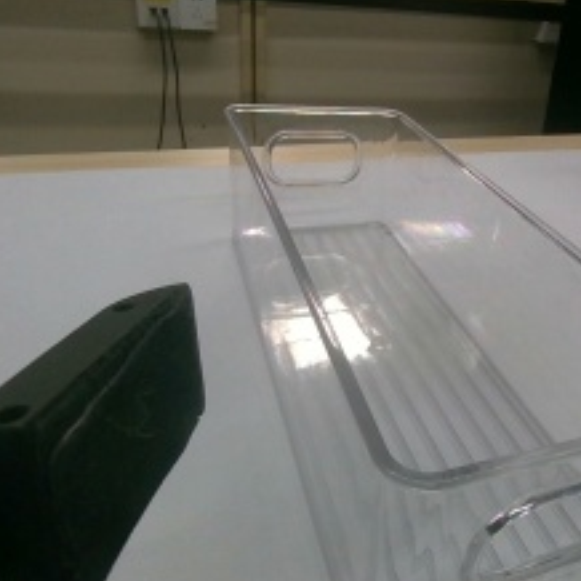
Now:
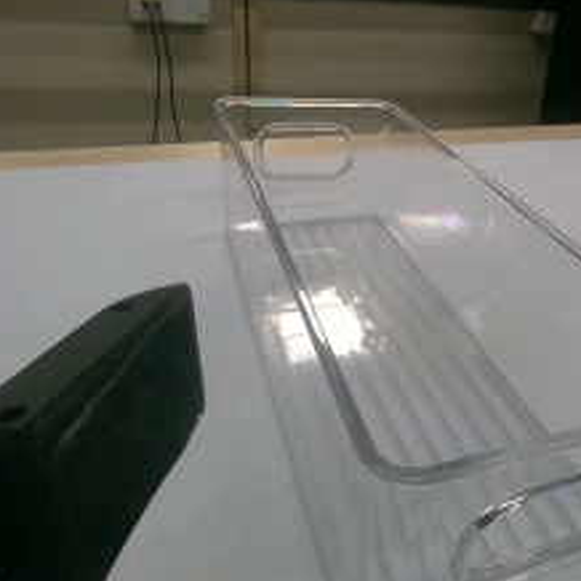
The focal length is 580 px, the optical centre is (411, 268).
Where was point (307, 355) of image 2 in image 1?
[316, 360]
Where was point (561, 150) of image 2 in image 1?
[565, 159]
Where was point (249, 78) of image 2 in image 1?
[254, 85]
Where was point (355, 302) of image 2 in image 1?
[362, 308]
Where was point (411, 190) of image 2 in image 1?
[418, 198]
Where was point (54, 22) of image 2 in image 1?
[62, 28]
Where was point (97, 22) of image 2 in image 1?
[105, 28]
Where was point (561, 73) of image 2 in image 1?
[565, 83]
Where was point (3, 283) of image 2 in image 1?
[13, 286]
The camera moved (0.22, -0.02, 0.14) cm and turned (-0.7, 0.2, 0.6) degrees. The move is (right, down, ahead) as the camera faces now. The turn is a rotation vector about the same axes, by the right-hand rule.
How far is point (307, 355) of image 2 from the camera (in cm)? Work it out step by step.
Same point in image 1: (316, 360)
Lens distortion: small
Corrected for the turn = (316, 360) rotated by (0.7, -0.2, -0.6) degrees = (315, 354)
Parallax in x = 315 - 307 = 8 px, too small to triangulate
Depth by eye: about 15.2 cm
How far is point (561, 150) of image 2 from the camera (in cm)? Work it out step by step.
Same point in image 1: (565, 159)
Lens distortion: small
Corrected for the turn = (565, 159) rotated by (0.7, -0.2, -0.6) degrees = (562, 150)
Parallax in x = 562 - 561 = 1 px, too small to triangulate
Depth by eye: about 52.6 cm
